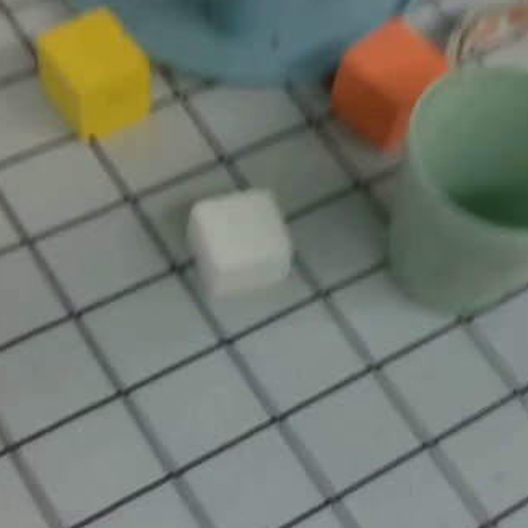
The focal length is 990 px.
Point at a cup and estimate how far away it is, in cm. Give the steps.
Position in the image: (507, 168)
Edges: (481, 305), (524, 72)
Size in pixels = √((524 - 481)² + (305 - 72)²) = 237 px
Real size ≈ 9.6 cm
Distance = focal length × real size / size in pixels = 990 × 9.6 / 237 = 40.1 cm
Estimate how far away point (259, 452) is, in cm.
39.8
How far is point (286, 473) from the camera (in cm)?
39.6
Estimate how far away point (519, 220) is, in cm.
44.4
